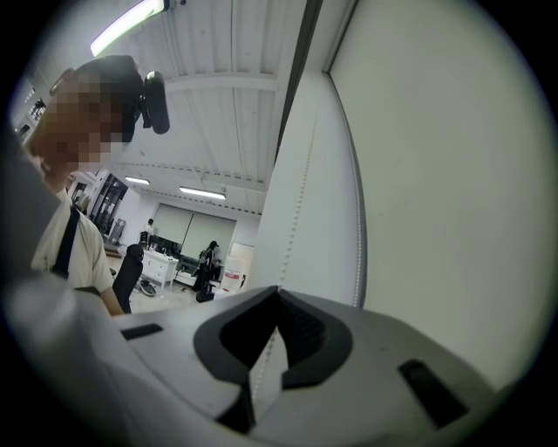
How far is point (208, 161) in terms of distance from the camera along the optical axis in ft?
6.866

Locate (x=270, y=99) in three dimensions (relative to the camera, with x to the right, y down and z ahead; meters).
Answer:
(-0.092, -1.237, 1.045)

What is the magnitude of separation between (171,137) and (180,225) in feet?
9.747

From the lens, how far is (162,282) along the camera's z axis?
2426 millimetres

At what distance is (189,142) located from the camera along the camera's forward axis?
168.5 cm

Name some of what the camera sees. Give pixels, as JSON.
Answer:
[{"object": "chain", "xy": [299, 202]}]

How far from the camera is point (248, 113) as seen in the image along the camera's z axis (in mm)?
1226

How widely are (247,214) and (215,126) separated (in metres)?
2.823

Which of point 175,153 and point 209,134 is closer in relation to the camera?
point 209,134

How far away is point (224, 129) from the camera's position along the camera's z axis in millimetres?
1451

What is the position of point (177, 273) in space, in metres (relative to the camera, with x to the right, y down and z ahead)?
(-3.075, 1.536, 3.230)

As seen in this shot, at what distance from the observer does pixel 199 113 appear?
1221mm

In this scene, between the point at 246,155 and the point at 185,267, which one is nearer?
the point at 246,155

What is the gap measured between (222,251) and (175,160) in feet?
8.621

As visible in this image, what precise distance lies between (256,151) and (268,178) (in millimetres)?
502

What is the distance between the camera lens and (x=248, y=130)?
144.6 centimetres

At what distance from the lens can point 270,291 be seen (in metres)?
0.097

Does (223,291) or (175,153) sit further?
(175,153)
